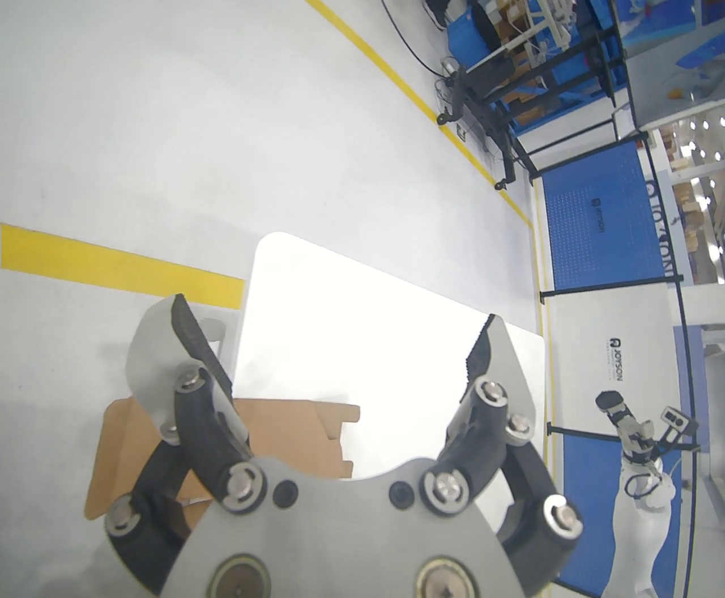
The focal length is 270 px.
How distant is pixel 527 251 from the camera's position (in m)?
2.873

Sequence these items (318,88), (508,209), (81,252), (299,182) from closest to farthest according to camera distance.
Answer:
(81,252) < (299,182) < (318,88) < (508,209)

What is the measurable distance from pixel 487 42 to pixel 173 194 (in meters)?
2.765

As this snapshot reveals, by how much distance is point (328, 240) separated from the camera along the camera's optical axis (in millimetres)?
1118

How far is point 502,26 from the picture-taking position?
2.341m

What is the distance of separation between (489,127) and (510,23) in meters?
1.180

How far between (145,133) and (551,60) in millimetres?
2376

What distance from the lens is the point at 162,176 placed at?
2.463ft

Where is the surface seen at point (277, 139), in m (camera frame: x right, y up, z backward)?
(-0.263, 0.621, -1.010)

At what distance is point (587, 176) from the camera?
113.63 inches

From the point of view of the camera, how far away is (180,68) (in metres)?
0.805

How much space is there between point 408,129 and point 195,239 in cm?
144.3

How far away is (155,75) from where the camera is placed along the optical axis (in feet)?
2.479

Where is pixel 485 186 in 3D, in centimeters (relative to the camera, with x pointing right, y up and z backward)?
(120.1, 101.6, -229.9)

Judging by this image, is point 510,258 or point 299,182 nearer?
point 299,182

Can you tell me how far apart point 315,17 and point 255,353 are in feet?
5.637

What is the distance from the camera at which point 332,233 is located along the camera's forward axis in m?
1.134

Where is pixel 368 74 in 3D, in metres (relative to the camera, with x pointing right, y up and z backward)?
(0.118, 1.243, -1.418)

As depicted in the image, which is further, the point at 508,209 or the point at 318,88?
the point at 508,209

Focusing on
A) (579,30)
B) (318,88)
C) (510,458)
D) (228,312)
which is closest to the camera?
(510,458)

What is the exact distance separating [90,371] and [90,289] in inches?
7.74

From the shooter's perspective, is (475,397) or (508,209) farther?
(508,209)

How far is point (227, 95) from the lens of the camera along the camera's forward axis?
2.951 feet
